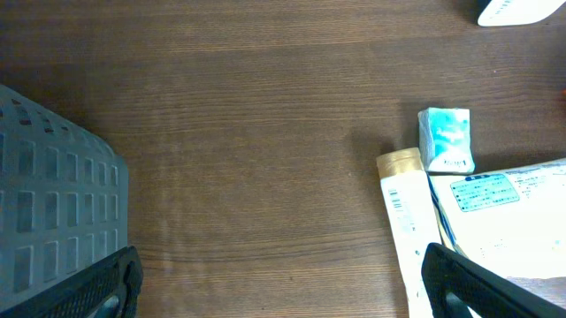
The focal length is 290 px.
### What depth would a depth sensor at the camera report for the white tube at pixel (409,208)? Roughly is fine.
30 centimetres.

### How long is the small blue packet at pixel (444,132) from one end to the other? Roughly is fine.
7 centimetres.

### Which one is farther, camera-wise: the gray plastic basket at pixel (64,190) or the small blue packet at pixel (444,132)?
The small blue packet.

